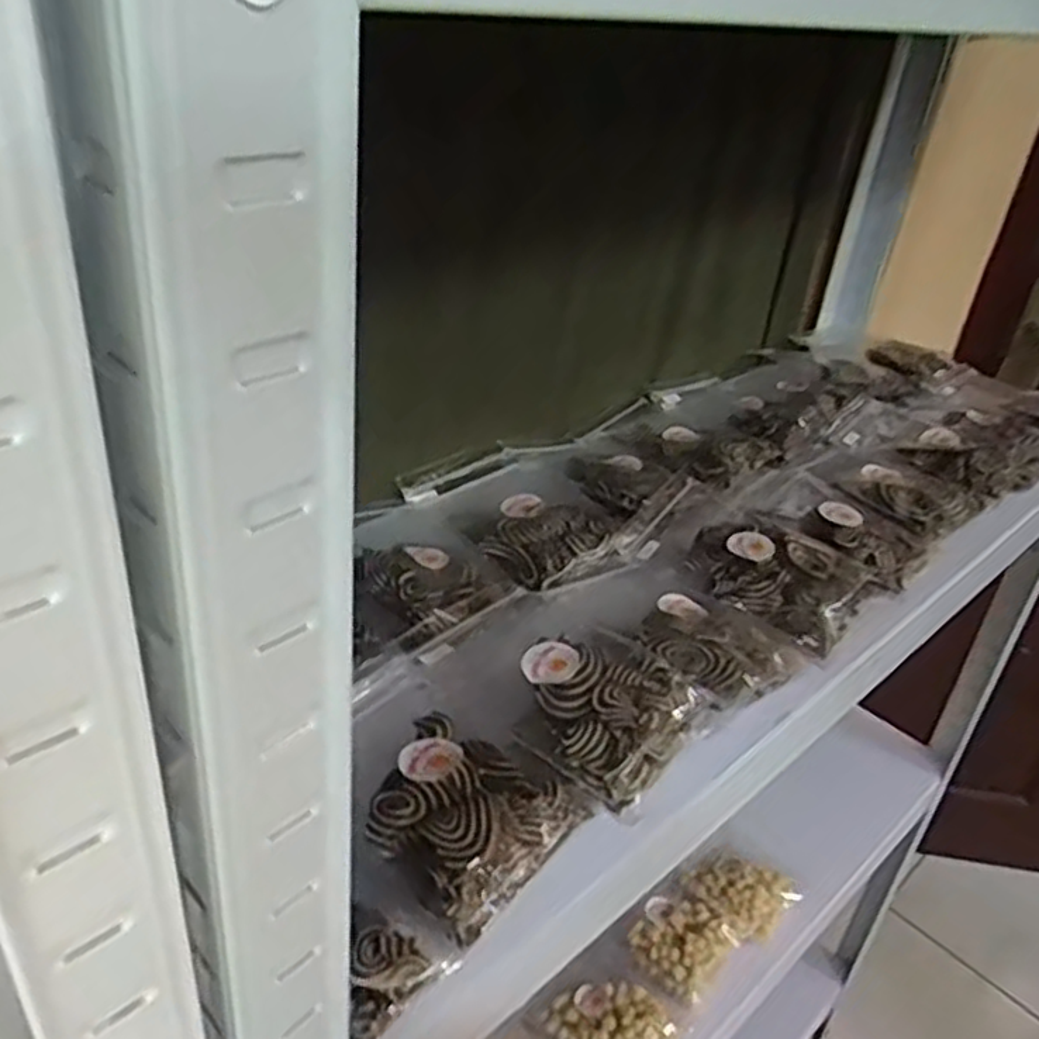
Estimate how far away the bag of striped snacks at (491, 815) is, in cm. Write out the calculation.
Edge pixels: (415, 719), (553, 850)
True size ~ 8.9 cm
Size in pixels = sqrt((553 - 415)**2 + (850 - 719)**2) = 190 px
Focal length ~ 900 px
Distance = focal length * true size / size in pixels = 900 * 8.9 / 190 = 42.2 cm
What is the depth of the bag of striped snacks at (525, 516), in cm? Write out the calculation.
Edge pixels: (399, 480), (625, 521)
True size ~ 16.0 cm
Size in pixels = sqrt((625 - 399)**2 + (521 - 480)**2) = 230 px
Distance = focal length * true size / size in pixels = 900 * 16.0 / 230 = 62.6 cm
